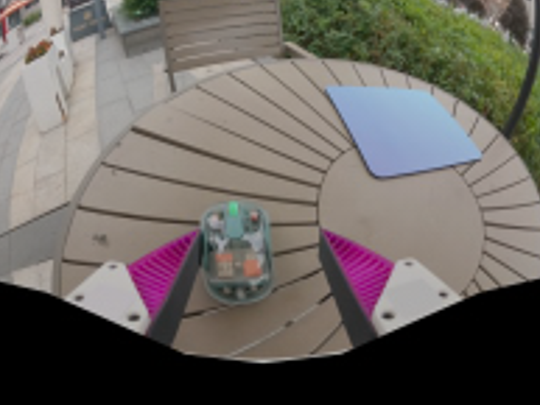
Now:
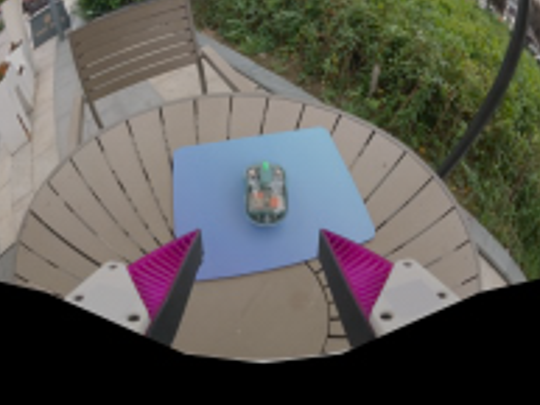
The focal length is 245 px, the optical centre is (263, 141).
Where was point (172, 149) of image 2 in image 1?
[315, 88]
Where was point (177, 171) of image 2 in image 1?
[330, 100]
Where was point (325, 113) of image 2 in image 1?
[420, 85]
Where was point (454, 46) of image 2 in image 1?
[487, 67]
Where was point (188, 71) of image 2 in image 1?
hidden
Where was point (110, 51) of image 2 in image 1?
[198, 28]
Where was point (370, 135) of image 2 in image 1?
[453, 104]
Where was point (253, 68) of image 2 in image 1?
hidden
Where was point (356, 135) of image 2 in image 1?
[445, 102]
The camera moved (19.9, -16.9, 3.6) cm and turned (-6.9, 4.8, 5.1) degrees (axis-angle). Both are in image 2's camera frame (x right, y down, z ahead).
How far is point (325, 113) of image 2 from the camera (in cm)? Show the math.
Same point in image 1: (420, 85)
Lens distortion: too large to triangulate
Depth by eye ≈ 45.7 cm
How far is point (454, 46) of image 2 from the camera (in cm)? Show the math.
Same point in image 1: (487, 67)
Lens distortion: too large to triangulate
Depth by eye ≈ 90.4 cm
